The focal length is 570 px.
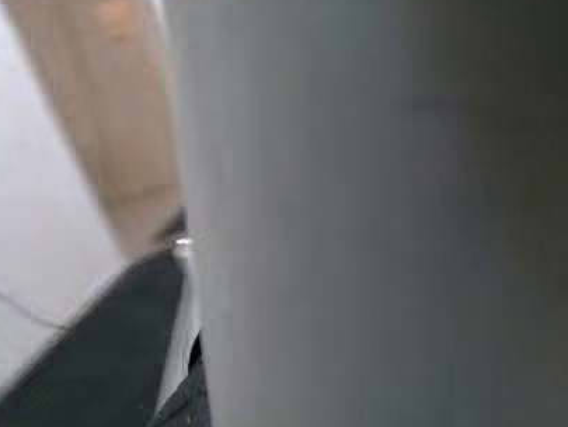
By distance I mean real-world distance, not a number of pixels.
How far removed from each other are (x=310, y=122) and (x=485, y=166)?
14 millimetres

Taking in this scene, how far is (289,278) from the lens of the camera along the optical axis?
0.168ft

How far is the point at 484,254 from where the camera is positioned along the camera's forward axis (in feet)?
0.151

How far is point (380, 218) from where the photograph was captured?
0.153 ft

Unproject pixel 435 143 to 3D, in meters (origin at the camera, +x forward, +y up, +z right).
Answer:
(0.044, 0.005, 0.012)

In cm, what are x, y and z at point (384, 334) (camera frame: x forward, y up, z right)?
(5.0, -1.1, 0.9)

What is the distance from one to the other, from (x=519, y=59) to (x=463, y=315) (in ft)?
0.069

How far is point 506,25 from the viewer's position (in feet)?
0.134

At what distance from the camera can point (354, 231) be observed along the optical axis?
0.048 m

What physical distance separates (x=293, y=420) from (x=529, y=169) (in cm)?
3.2

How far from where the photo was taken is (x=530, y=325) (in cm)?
4.7

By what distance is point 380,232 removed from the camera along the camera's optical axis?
4.7 centimetres

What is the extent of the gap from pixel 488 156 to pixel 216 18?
0.080 feet

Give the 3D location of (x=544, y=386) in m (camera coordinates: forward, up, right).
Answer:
(0.049, -0.015, 0.023)

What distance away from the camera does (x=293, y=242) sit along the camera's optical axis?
0.050m

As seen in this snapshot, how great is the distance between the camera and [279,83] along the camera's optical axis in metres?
0.047
